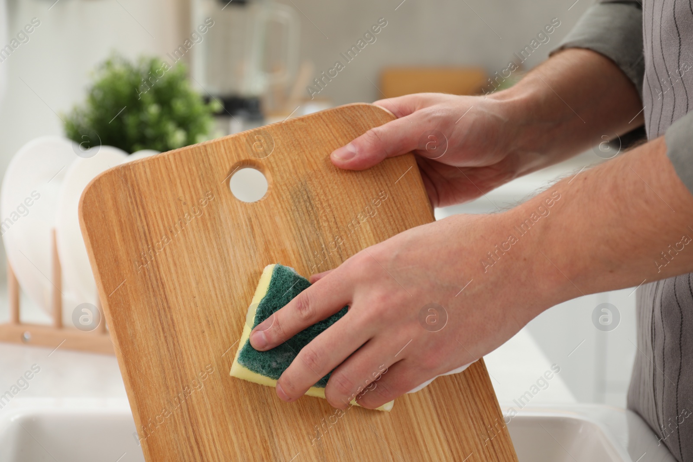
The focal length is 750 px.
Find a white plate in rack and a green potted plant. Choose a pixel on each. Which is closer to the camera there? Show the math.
White plate in rack: at (71, 221), depth ≈ 80.0 cm
Green potted plant: at (140, 107), depth ≈ 111.2 cm
Comparison: 80.0 < 111.2
Answer: white plate in rack
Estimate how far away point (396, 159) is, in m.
0.66
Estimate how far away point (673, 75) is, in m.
0.61
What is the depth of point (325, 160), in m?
0.64
